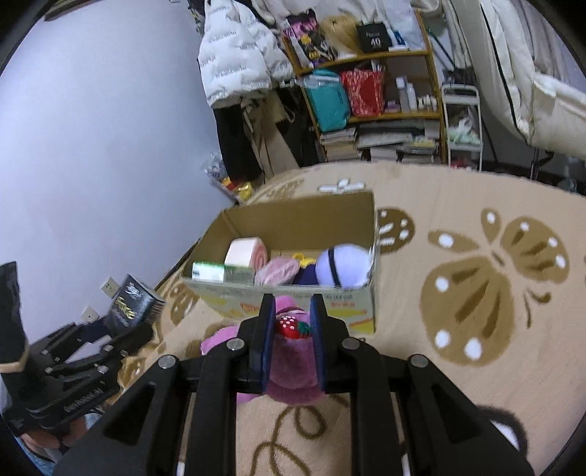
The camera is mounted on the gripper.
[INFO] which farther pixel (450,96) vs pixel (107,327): pixel (450,96)
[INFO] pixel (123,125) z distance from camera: 805 mm
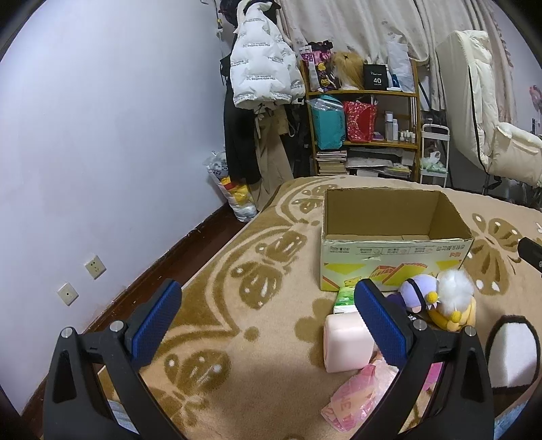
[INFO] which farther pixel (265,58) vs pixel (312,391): pixel (265,58)
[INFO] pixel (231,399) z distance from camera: 182 mm
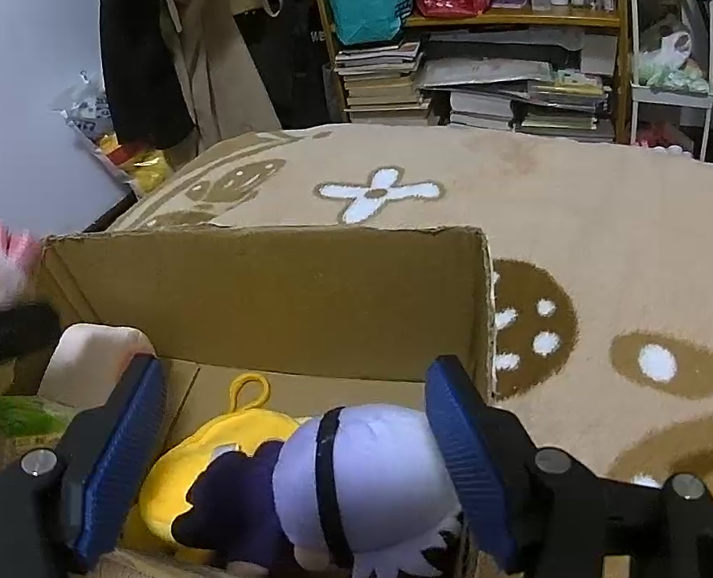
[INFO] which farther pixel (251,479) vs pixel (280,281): pixel (280,281)
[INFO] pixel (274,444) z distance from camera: 187 mm
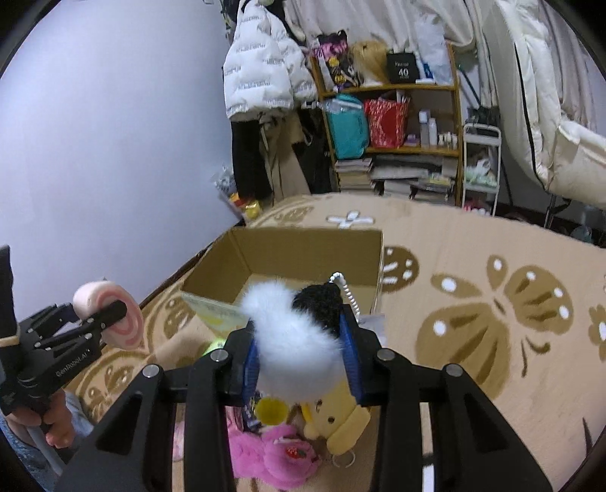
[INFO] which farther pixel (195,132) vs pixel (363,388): pixel (195,132)
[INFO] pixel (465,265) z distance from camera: 342 mm
